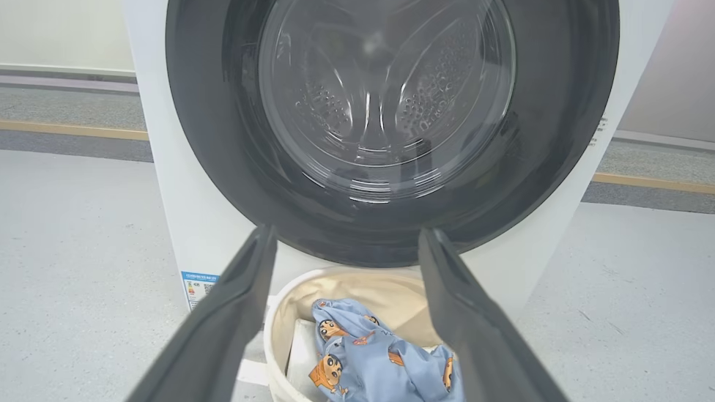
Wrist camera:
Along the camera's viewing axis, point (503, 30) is 38.3 cm out.
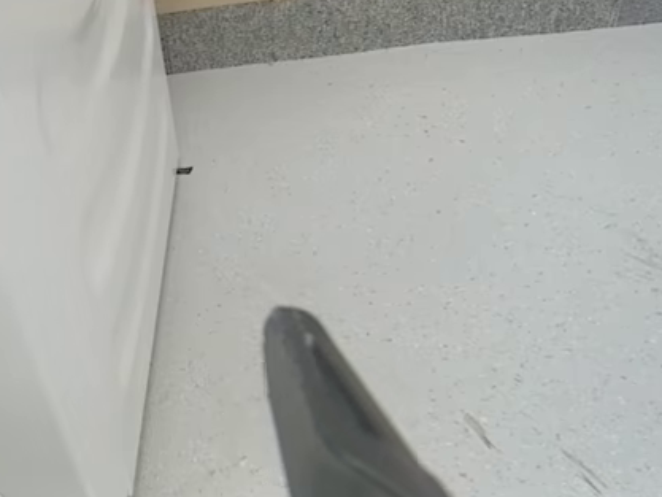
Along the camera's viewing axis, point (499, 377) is 65.0 cm out.
